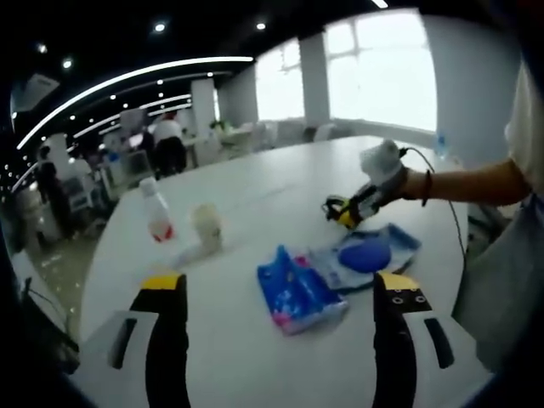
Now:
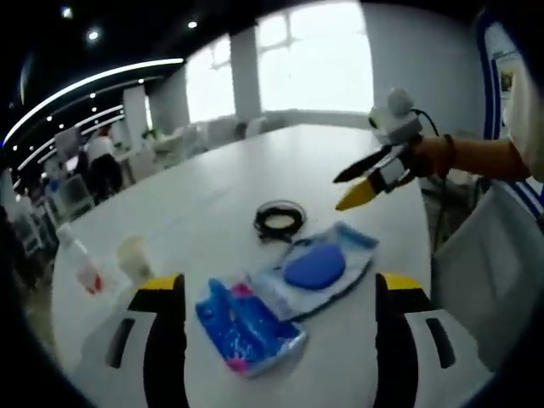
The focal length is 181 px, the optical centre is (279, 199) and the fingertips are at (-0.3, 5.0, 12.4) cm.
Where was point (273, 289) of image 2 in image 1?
[328, 264]
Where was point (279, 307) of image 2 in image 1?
[331, 278]
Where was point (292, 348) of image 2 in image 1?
[334, 311]
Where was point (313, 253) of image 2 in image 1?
[365, 244]
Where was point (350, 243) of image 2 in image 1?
[397, 241]
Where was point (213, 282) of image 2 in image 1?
[281, 249]
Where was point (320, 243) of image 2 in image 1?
[373, 237]
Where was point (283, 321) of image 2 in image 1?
[332, 290]
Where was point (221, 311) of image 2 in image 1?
[280, 274]
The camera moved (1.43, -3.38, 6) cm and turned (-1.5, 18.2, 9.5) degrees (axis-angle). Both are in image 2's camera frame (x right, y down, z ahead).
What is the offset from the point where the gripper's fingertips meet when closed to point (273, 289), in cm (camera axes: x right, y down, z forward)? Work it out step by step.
Match in image 1: (328, 264)
Lens distortion: too large to triangulate
Depth ≈ 22.7 cm
Right of the camera ≈ -0.8 cm
Down from the camera ≈ 12.3 cm
From the fingertips = (right, down, depth) - fingertips = (-0.8, 12.3, 22.7) - (-0.3, 5.0, 12.4) = (-0.5, 7.3, 10.3) cm
Between the fingers? no
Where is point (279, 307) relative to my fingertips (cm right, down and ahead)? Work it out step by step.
Match in image 1: (331, 278)
Lens distortion: too large to triangulate
Depth ≈ 19.9 cm
Right of the camera ≈ 0.1 cm
Down from the camera ≈ 13.6 cm
From the fingertips = (right, down, depth) - fingertips = (0.1, 13.6, 19.9) - (-0.3, 5.0, 12.4) = (0.4, 8.6, 7.5) cm
Between the fingers? no
